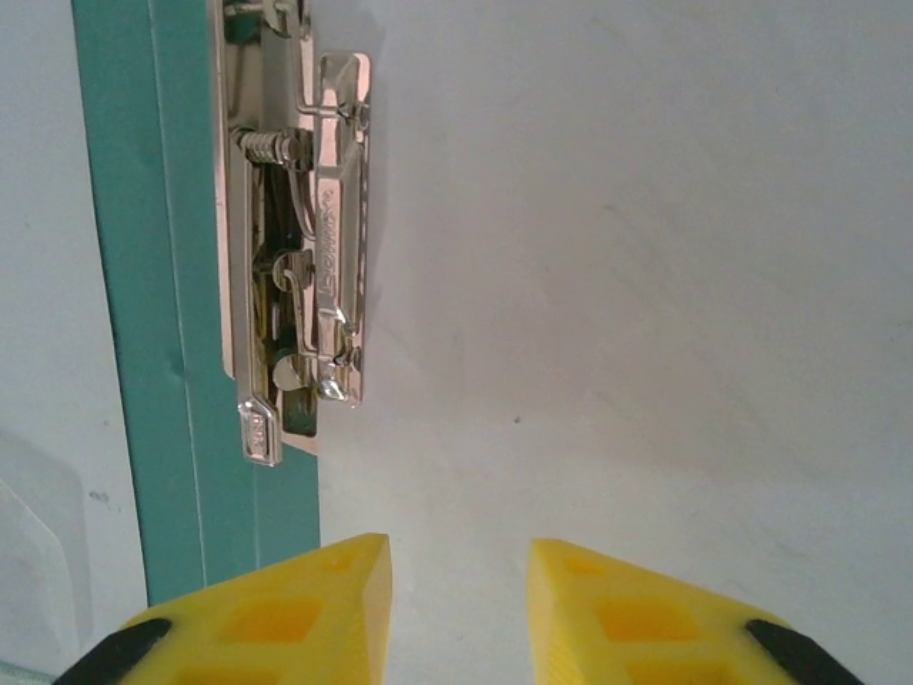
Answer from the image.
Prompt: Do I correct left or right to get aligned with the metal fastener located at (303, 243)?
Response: Left

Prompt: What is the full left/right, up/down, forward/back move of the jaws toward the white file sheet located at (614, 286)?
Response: Right: 29mm, up: 38mm, forward: 31mm

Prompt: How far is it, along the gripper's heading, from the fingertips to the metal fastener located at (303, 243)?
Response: 49mm

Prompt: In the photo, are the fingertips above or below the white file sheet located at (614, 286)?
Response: Below

